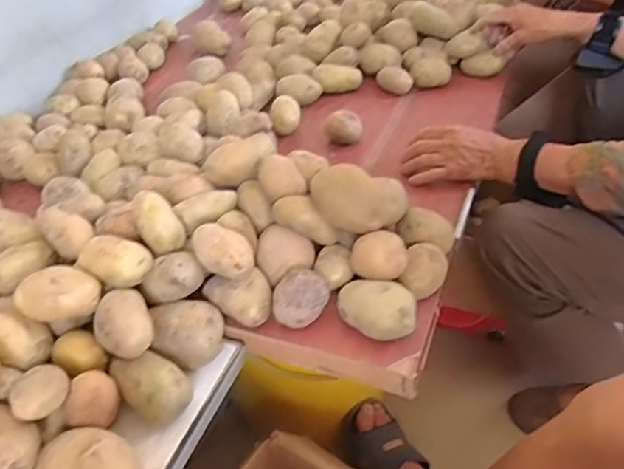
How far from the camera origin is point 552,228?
678 millimetres

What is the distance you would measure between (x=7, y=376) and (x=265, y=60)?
27.04 inches

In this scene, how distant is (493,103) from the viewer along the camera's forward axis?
35.57 inches

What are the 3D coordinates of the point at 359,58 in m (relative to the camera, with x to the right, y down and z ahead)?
(0.086, -0.316, 0.998)

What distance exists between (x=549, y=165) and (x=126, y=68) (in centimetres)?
77.3

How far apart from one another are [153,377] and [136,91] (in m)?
0.61

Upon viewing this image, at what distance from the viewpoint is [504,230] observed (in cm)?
70.2

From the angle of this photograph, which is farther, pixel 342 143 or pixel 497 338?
pixel 497 338

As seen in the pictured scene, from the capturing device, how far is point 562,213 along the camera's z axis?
2.231 feet

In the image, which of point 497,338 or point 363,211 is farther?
point 497,338

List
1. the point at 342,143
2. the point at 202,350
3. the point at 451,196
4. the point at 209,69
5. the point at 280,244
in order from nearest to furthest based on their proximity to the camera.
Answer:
the point at 202,350 < the point at 280,244 < the point at 451,196 < the point at 342,143 < the point at 209,69

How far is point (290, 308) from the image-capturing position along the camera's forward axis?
0.56m

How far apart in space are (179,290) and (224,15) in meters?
0.95

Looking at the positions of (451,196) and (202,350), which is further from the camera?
(451,196)

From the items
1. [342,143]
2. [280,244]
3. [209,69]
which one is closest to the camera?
[280,244]

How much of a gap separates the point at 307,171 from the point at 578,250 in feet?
1.13

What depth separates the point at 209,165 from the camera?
0.68 m

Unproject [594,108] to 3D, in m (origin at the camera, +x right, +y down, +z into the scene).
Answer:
(0.487, -0.216, 0.949)

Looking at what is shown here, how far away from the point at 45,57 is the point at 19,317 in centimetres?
70.2

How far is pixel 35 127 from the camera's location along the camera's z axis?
2.963 feet

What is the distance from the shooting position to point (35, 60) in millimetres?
1048

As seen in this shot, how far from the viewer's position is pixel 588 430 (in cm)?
45.7

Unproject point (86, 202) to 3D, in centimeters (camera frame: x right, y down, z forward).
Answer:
(-26.3, -3.8, 65.2)
